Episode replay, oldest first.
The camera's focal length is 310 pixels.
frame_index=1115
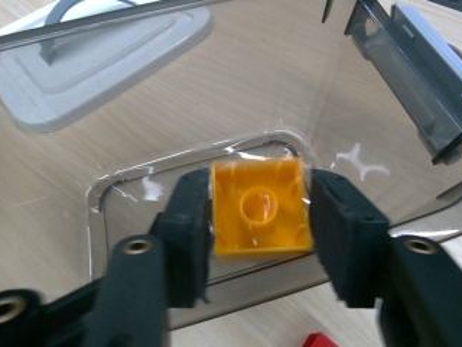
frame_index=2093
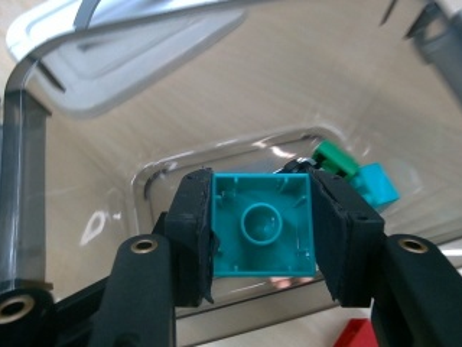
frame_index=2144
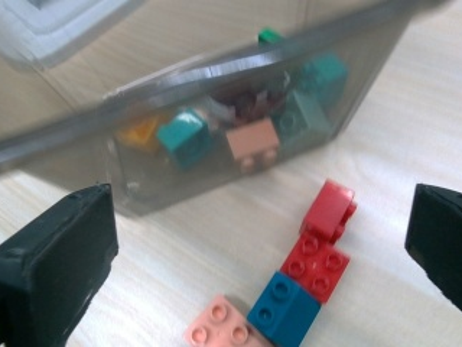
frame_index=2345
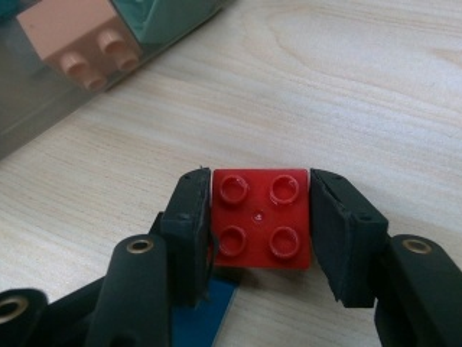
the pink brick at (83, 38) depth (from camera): 11.1 cm
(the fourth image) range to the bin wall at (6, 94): 14.5 cm
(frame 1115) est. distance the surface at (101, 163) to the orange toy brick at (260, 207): 22.0 cm
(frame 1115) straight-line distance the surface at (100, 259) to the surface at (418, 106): 23.2 cm
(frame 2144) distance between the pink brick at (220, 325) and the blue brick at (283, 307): 3.8 cm
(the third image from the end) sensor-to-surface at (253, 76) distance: 32.2 cm
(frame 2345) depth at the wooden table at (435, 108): 12.0 cm
